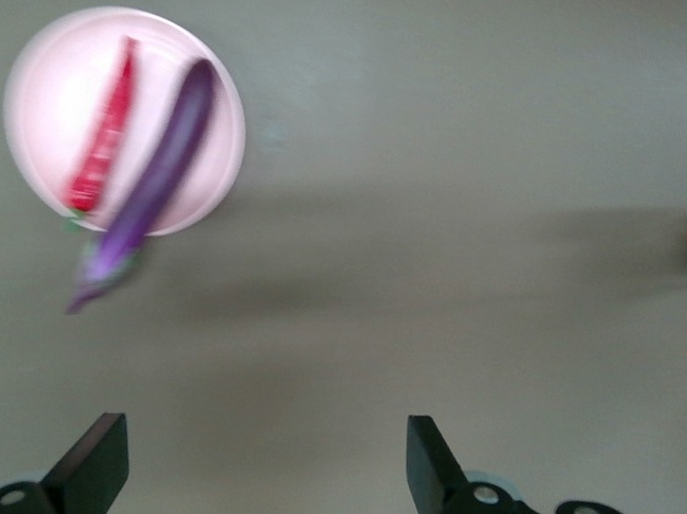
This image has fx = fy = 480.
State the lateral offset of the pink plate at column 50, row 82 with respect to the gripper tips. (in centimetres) 21.0 cm to the left.
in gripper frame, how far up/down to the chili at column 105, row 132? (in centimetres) 14.0 cm up.
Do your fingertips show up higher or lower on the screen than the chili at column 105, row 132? Lower.
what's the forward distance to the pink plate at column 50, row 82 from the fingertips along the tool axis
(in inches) 10.6 in.
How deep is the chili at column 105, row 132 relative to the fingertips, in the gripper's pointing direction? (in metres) 0.265 m.
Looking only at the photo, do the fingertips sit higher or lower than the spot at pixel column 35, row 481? Higher.
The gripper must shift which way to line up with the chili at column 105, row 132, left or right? Left.
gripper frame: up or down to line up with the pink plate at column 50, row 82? Up.
